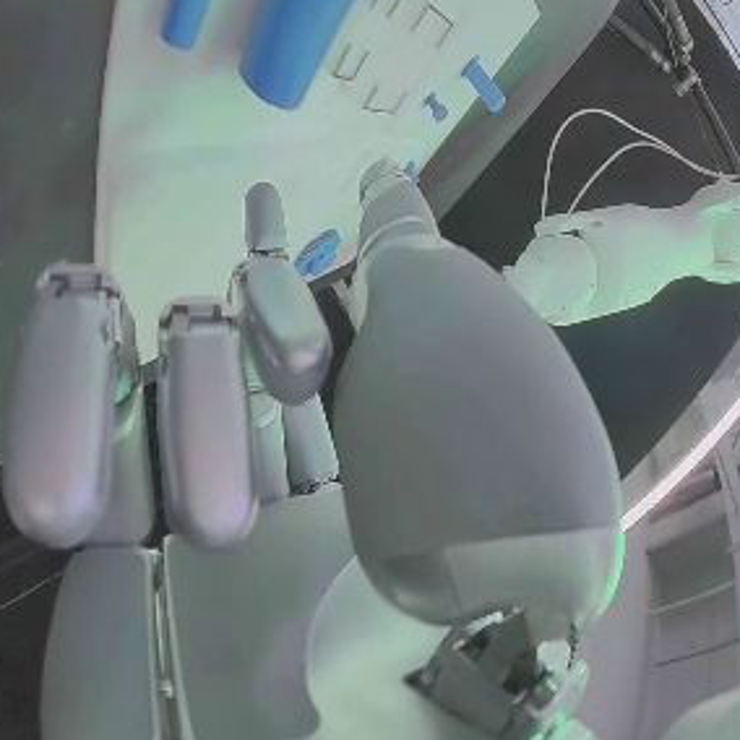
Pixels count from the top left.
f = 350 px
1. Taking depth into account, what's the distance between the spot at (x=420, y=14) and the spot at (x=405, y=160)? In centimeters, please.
19.1
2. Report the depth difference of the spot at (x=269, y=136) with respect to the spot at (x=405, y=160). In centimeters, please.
-16.2
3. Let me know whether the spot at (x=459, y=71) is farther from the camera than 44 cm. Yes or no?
No
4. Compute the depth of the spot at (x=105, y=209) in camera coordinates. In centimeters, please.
13.2
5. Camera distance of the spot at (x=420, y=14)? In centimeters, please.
15.1
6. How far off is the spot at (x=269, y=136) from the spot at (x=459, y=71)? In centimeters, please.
19.7
